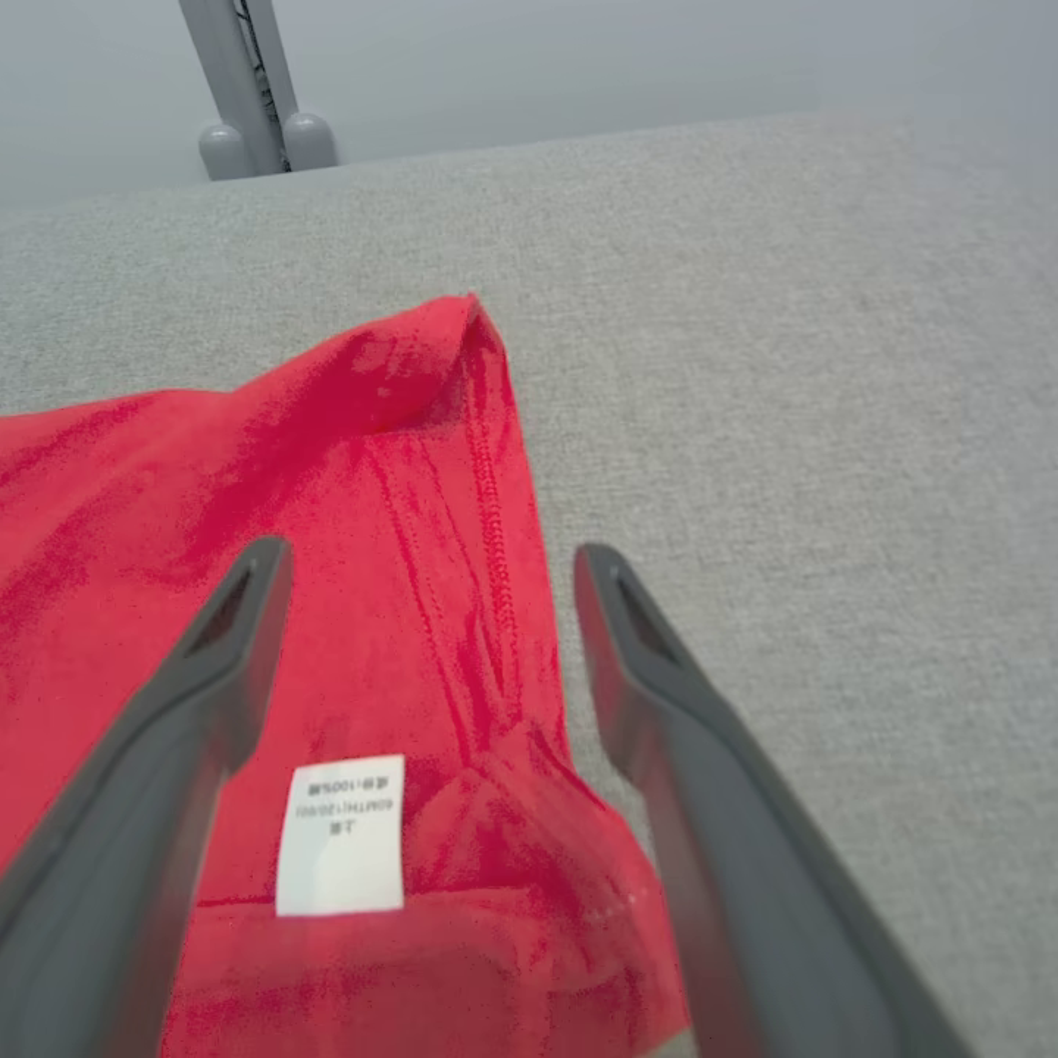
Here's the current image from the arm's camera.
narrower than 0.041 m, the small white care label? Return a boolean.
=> true
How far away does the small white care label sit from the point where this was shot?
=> about 0.15 m
